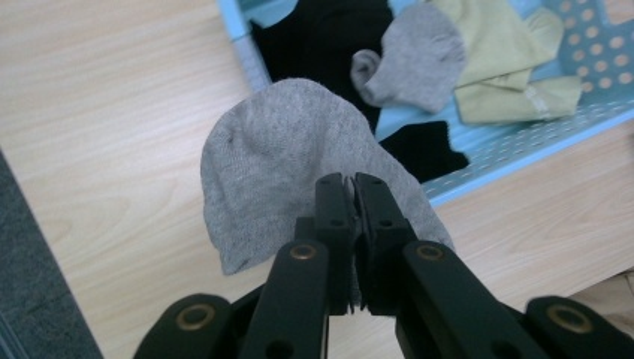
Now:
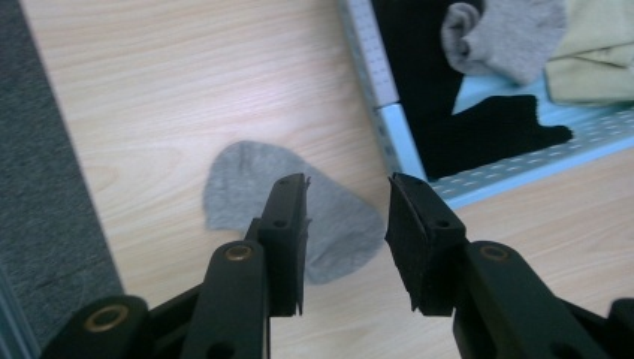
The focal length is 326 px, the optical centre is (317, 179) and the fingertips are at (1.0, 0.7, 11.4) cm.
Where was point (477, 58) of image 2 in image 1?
[383, 98]
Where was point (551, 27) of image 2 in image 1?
[452, 61]
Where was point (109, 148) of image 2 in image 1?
[61, 203]
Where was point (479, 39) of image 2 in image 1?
[379, 84]
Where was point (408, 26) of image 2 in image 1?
[321, 72]
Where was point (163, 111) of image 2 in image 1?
[108, 165]
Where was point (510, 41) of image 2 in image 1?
[413, 78]
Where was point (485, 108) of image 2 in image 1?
[401, 136]
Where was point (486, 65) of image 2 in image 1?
[395, 101]
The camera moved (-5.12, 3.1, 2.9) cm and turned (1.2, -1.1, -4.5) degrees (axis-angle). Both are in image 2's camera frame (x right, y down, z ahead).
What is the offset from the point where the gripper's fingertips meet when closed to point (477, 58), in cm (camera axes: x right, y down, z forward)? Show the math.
Same point in image 1: (383, 98)
Lens distortion: small
Without the rotation = (383, 98) rotated by (-1.2, 1.1, 4.5) degrees = (395, 111)
Shift in x = 395 − 477 = -82 px
Pixels from centre = 395 − 317 = 78 px
Depth = (focal length × move right − pixels from centre × move ahead) ÷ shift = (326 × (-5.12) − 78 × 2.9) ÷ (-82) = (-1669.12 − 226.2) ÷ (-82) = -1895.32 ÷ (-82) = 23.1 cm
Right of the camera = (x − centre x) × depth ÷ focal length = (477 − 317) × 23.1 ÷ 326 = 11.3 cm
Down from the camera = (y − centre y) × depth ÷ focal length = (58 − 179) × 23.1 ÷ 326 = -8.6 cm
Offset = (right, down, depth) − fingertips = (11.3, -8.6, 23.1) − (1.0, 0.7, 11.4) = (10.3, -9.3, 11.7) cm
Is that point where the fingertips would close? no
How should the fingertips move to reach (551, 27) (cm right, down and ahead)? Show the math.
Same point in image 1: (452, 61)
Lens distortion: small
Without the rotation = (452, 61) rotated by (-1.2, 1.1, 4.5) degrees = (467, 79)
Shift in x = 467 − 551 = -84 px
Pixels from centre = 467 − 317 = 150 px
Depth = (focal length × move right − pixels from centre × move ahead) ÷ shift = (326 × (-5.12) − 150 × 2.9) ÷ (-84) = (-1669.12 − 435) ÷ (-84) = -2104.12 ÷ (-84) = 25.0 cm
Right of the camera ≈ 18.2 cm
Down from the camera ≈ -11.8 cm
Offset = (right, down, depth) − fingertips = (18.2, -11.8, 25.0) − (1.0, 0.7, 11.4) = (17.2, -12.5, 13.6) cm
Is that point where the fingertips would close? no
